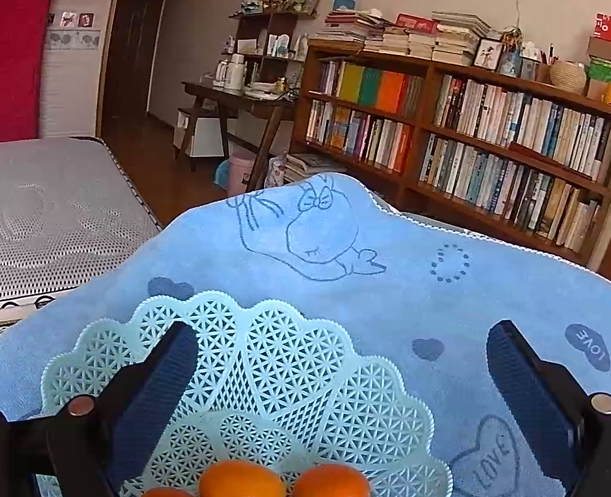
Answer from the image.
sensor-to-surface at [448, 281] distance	1.4ft
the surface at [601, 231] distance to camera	3.6ft
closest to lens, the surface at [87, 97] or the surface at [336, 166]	the surface at [336, 166]
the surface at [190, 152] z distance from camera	10.0ft
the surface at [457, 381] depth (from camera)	1.0ft
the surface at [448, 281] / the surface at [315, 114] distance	5.9ft
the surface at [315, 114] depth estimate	6.7ft
